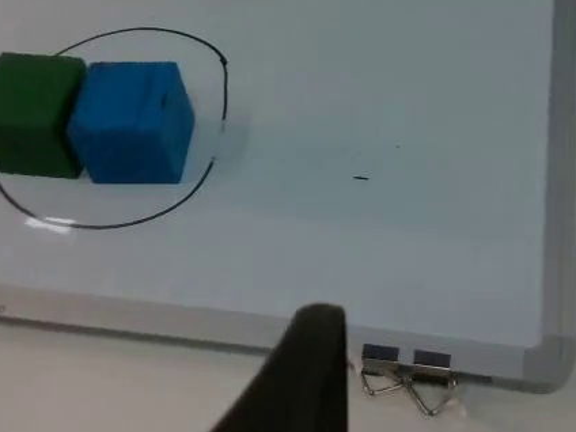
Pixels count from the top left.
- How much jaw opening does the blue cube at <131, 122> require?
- 7.2 centimetres
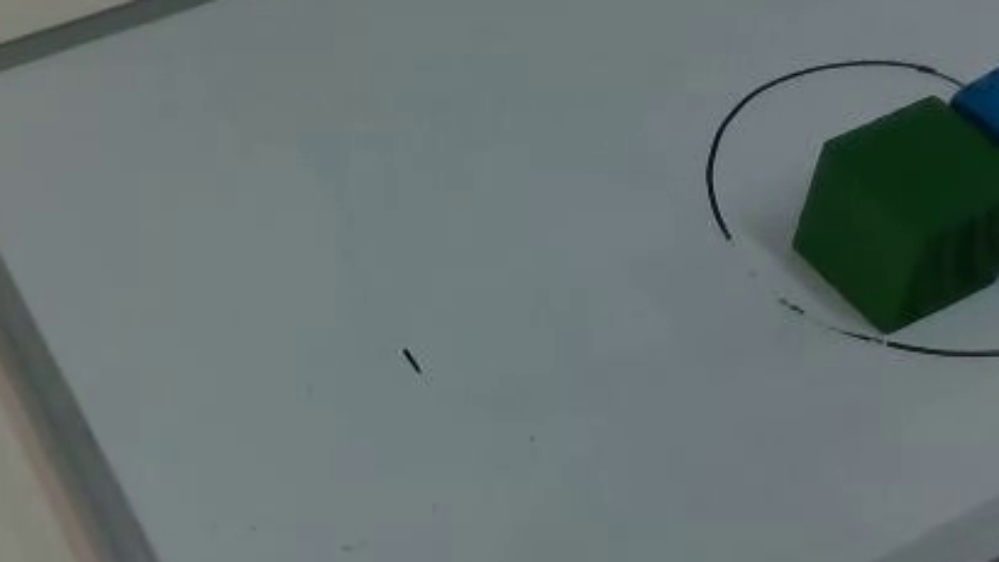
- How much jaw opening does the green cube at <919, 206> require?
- 7.3 centimetres
